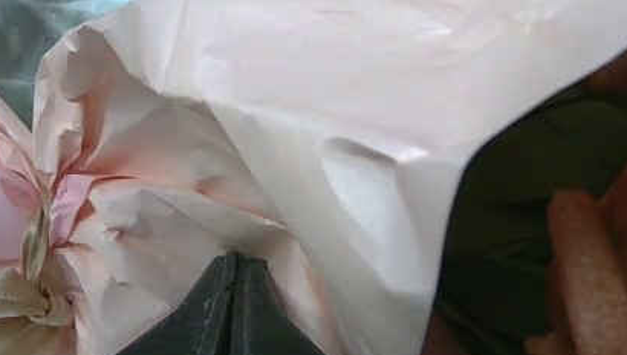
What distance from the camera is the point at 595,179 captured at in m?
0.110

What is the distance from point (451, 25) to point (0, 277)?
108 mm

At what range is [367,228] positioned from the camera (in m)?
0.096

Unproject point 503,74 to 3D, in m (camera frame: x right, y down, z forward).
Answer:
(0.026, -0.014, 0.095)

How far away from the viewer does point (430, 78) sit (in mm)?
99

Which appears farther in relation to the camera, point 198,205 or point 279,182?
point 198,205

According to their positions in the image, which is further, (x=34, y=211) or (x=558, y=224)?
(x=34, y=211)

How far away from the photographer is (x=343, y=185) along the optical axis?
0.097 metres

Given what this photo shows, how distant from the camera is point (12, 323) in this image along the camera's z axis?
147mm

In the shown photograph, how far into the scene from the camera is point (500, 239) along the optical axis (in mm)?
115

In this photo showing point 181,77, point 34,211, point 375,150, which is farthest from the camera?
point 34,211

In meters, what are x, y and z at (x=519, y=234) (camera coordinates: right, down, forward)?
(0.034, 0.010, 0.114)

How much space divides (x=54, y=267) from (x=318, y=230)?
0.074 m

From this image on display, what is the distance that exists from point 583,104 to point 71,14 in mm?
134

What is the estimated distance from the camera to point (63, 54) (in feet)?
0.436

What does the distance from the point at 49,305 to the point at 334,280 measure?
0.077 m

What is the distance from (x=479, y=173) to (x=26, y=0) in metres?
0.139

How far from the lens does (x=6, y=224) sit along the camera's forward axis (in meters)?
0.147

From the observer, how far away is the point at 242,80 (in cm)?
10.9

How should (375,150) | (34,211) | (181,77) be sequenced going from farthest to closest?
(34,211) → (181,77) → (375,150)

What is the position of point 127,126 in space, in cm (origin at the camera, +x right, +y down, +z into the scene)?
(-3.9, -1.1, 13.6)

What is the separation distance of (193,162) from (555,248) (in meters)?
0.071

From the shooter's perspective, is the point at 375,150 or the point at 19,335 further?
the point at 19,335
